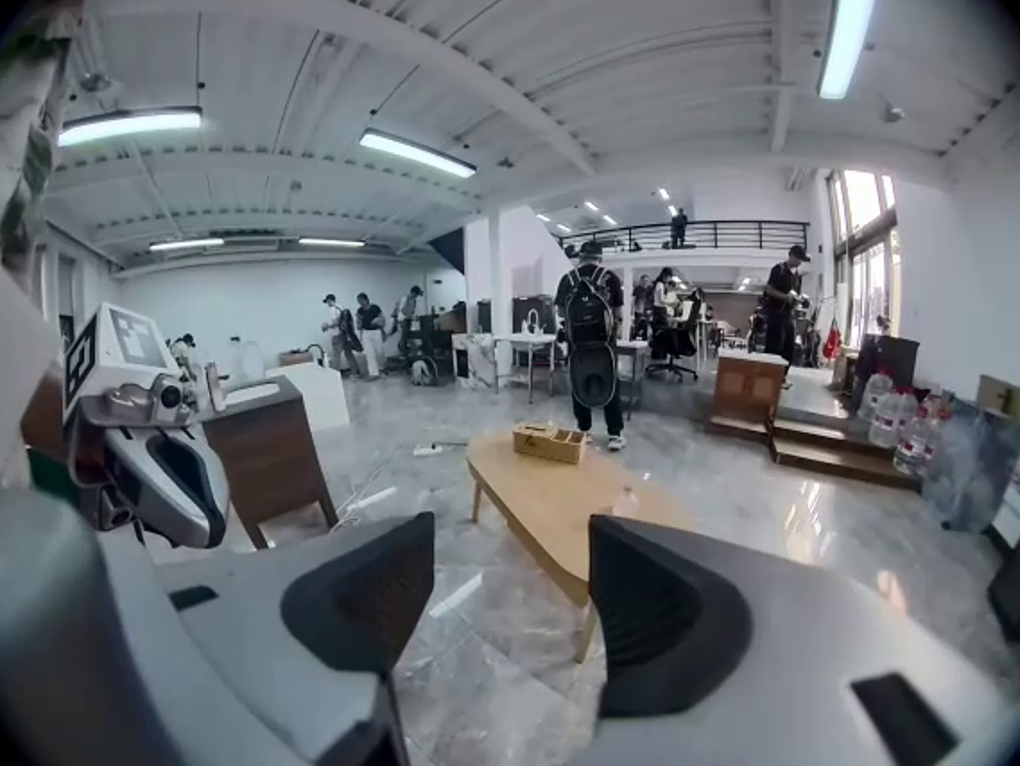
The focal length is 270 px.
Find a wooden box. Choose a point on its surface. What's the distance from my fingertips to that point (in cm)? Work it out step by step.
Where the fingertips would meet: at (493, 520), depth ≈ 10.7 cm
Wooden box: at (551, 442), depth ≈ 111.4 cm
Forward = object depth - fingertip depth = 111.4 - 10.7 = 100.7 cm
Right of the fingertips ≈ 17.8 cm
Down from the fingertips ≈ 15.4 cm
Distance = √(forward² + right² + down²) = √(100.7² + 17.8² + 15.4²) = 103.4 cm
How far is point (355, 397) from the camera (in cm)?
367.1
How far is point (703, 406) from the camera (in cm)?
250.1
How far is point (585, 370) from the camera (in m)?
2.08
